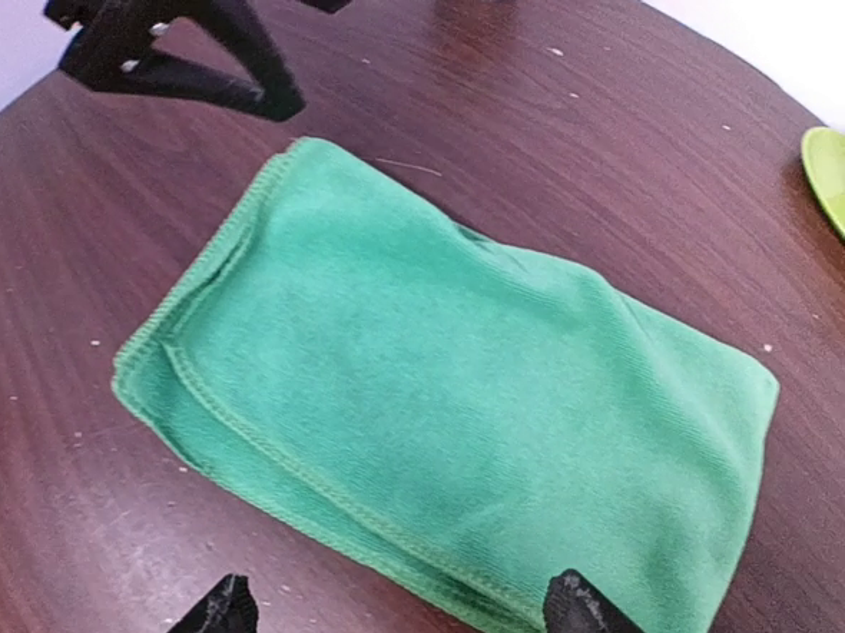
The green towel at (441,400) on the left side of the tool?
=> Nope.
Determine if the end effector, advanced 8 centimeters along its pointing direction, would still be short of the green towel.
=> Yep.
